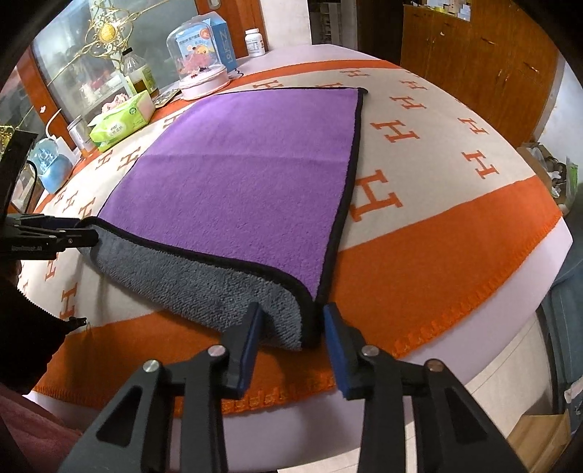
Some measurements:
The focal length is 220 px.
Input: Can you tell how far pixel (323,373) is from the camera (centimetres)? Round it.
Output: Approximately 12 cm.
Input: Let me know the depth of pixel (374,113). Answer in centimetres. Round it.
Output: Approximately 24 cm.
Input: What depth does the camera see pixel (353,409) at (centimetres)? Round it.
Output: Approximately 10 cm.
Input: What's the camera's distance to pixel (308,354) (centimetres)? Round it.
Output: Approximately 12 cm.
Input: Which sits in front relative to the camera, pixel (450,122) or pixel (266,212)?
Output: Pixel (266,212).
